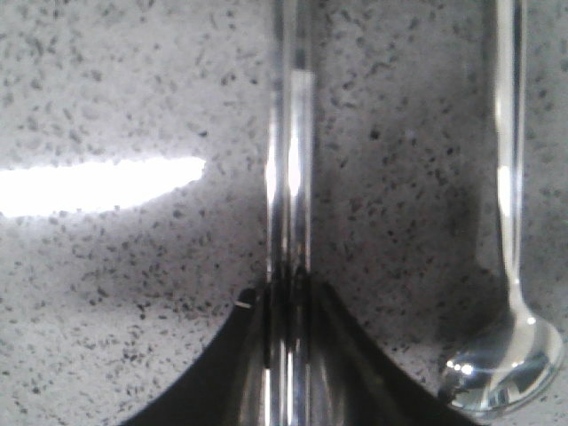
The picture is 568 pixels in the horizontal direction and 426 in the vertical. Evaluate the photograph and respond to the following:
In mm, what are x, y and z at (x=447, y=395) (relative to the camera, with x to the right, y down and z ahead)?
(52, 60, 137)

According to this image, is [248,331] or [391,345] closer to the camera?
[248,331]

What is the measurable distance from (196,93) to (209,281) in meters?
0.05

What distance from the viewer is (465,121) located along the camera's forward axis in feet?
0.37

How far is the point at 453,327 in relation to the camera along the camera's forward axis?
13.1 centimetres

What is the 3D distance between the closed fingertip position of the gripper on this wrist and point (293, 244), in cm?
2.1

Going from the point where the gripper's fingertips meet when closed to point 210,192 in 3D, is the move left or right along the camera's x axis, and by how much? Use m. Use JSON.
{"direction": "left", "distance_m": 0.021}

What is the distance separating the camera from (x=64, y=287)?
0.392ft

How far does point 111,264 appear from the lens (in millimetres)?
118

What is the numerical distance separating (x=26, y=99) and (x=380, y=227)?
0.310 feet

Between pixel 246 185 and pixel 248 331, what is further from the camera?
pixel 246 185

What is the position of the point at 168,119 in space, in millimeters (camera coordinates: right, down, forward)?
(-28, -21, 108)

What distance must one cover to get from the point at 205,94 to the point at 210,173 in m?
0.02

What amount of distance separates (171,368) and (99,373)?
0.067 ft

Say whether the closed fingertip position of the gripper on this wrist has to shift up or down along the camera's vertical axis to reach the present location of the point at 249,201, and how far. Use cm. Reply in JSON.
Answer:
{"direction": "up", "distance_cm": 3.2}

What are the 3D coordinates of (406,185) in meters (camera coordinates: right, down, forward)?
(0.034, -0.004, 0.117)

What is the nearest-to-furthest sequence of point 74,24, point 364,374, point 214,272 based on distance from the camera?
point 364,374
point 74,24
point 214,272

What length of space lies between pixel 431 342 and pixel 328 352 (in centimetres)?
6.1

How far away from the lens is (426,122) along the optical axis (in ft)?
0.37

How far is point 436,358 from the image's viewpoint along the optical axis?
134 millimetres

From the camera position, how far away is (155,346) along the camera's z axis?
0.13 meters

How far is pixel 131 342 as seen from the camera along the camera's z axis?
0.412ft

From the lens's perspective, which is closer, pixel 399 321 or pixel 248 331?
pixel 248 331

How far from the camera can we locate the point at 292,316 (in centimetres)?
12.0

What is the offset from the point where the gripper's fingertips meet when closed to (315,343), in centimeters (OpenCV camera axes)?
(0.5, 0.0, -1.7)

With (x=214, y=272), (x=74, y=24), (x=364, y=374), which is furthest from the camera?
(x=214, y=272)

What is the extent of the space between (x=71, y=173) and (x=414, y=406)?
0.09 metres
